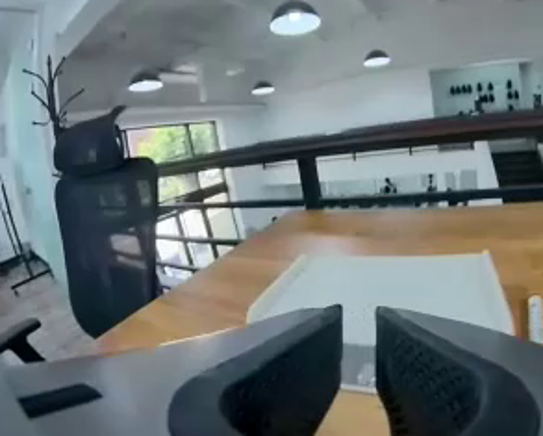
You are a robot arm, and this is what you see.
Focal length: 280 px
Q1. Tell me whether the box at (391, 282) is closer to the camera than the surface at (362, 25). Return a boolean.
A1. true

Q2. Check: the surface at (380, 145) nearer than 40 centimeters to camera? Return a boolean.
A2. false

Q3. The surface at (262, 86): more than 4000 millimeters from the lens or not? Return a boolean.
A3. true

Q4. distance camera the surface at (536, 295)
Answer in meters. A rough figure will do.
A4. 0.25 meters

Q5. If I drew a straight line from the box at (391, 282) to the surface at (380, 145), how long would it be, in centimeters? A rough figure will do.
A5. 60 centimeters

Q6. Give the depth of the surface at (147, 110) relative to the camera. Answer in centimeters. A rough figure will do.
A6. 512 centimeters

